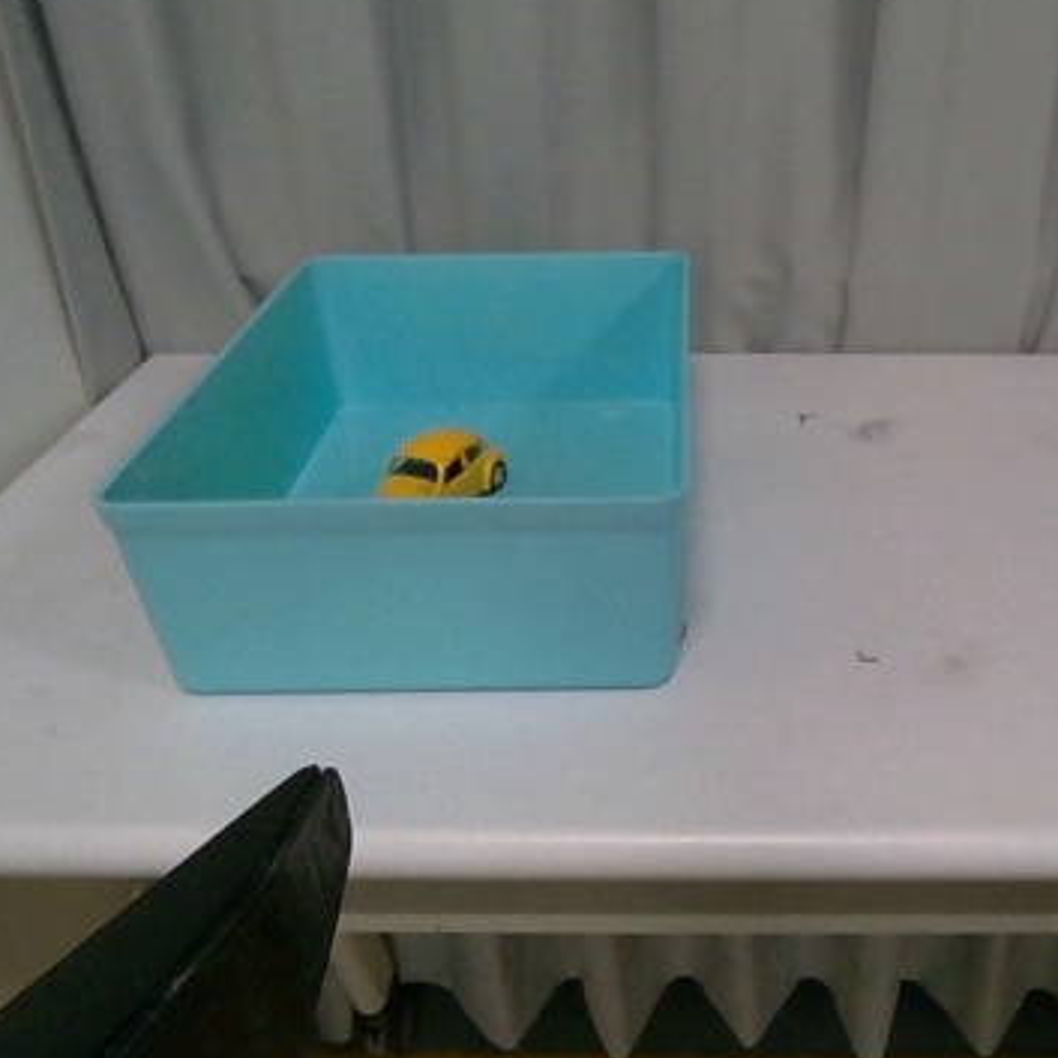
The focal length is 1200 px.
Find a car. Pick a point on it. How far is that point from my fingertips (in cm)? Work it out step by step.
Where the fingertips would meet: at (807, 776), depth: about 10.2 cm
Car: at (448, 460), depth: about 65.0 cm
Ahead = object depth - fingertip depth = 65.0 - 10.2 = 54.8 cm
Right of the fingertips: about -14.7 cm
Down from the fingertips: about -5.6 cm
Total distance = sqrt(ahead^2 + right^2 + down^2) = sqrt(54.8^2 + (-14.7)^2 + (-5.6)^2) = 57.0 cm
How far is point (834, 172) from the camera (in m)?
0.717
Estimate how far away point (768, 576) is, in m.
0.605
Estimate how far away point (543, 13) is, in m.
0.672
